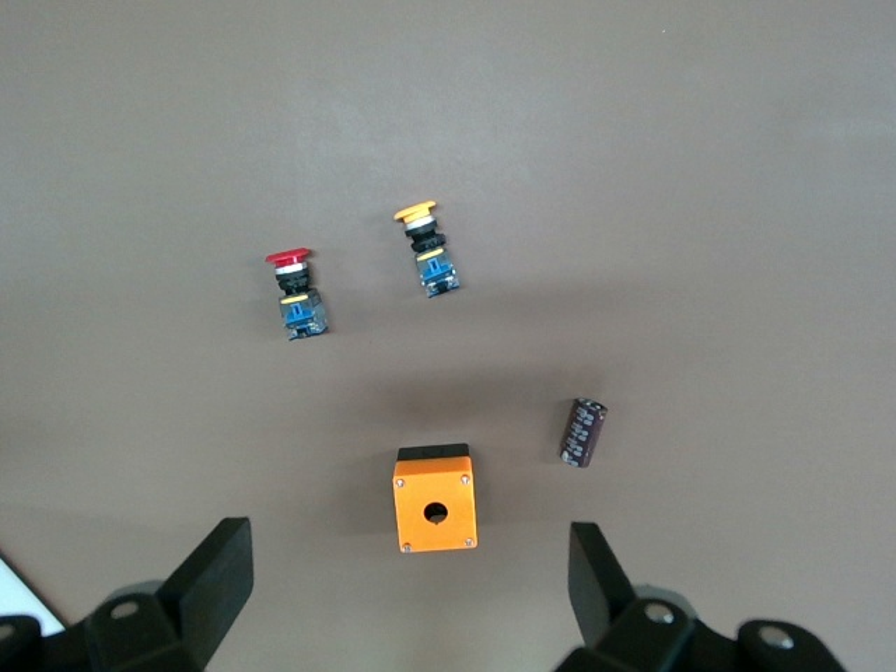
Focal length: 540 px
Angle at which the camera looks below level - 77 degrees
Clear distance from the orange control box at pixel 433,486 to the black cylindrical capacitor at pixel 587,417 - 8.9 centimeters
